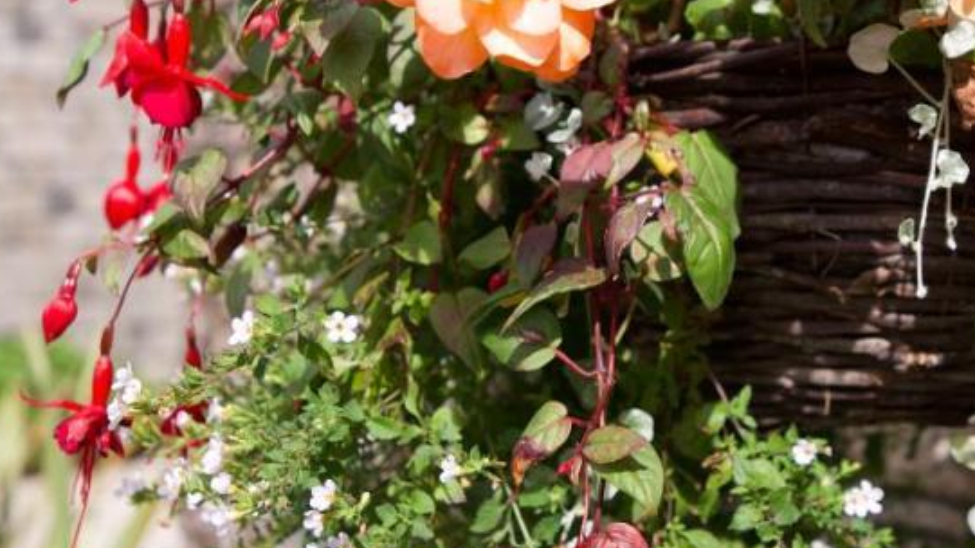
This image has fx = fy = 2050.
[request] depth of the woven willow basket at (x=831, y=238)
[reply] Roughly 685 mm
